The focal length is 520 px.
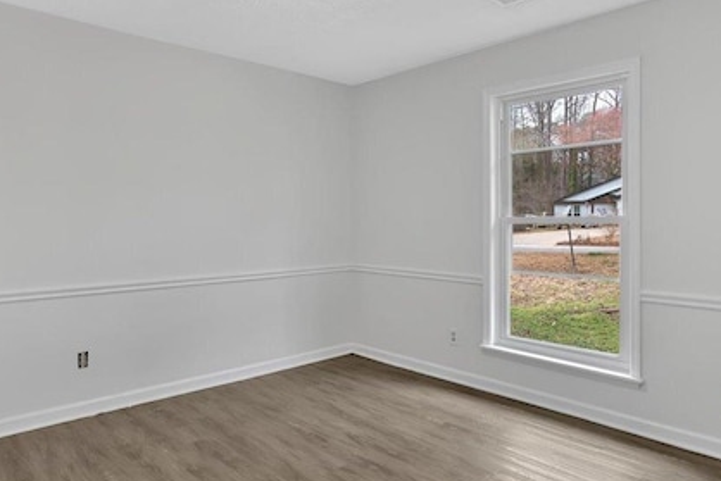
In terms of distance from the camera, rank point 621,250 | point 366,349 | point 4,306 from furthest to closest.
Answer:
1. point 366,349
2. point 621,250
3. point 4,306

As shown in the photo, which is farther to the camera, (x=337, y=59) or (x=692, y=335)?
(x=337, y=59)

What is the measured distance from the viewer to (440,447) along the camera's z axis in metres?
3.11

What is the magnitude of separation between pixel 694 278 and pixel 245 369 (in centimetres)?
308

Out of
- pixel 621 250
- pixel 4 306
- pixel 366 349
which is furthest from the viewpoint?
pixel 366 349

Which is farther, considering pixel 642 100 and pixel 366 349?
pixel 366 349

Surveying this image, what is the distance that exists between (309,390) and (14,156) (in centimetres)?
260

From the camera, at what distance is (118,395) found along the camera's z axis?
3.40 m

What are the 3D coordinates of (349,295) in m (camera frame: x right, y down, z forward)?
(-0.13, 0.53, 5.08)

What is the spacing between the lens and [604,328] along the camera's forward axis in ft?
12.0

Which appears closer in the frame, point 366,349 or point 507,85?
point 507,85

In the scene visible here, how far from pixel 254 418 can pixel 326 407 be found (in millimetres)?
521

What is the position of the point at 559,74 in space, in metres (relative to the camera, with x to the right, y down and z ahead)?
(1.32, -1.13, 3.64)

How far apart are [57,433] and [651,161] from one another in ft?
12.9

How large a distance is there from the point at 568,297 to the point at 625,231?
59cm

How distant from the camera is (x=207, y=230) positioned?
390cm

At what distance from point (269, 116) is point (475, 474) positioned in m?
3.03

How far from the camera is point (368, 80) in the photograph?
482cm

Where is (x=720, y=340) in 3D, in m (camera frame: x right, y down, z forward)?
(1.93, 0.53, 3.15)

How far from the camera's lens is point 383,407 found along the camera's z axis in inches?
145

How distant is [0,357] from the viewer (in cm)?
288

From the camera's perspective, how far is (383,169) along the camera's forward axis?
4.78 metres

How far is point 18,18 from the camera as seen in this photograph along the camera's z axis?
2830mm
